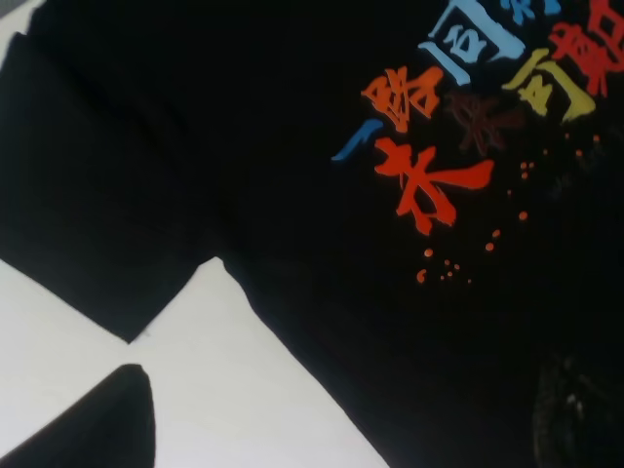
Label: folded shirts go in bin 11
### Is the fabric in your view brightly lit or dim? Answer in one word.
Dim

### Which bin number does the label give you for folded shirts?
Bin 11

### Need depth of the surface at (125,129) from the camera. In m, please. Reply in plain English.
Estimated at 0.362 metres.

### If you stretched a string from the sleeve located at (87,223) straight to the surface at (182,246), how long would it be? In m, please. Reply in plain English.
Just about 0.057 metres.

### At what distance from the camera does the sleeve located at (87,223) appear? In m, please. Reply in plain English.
The sleeve located at (87,223) sits about 0.346 metres away.

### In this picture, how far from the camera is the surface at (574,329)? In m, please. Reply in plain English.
Its depth is about 0.325 metres.

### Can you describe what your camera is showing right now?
A black short-sleeved garment with colourful printed characters and orange specks lies on a pale surface, with dark gripper fingers at the bottom edge.

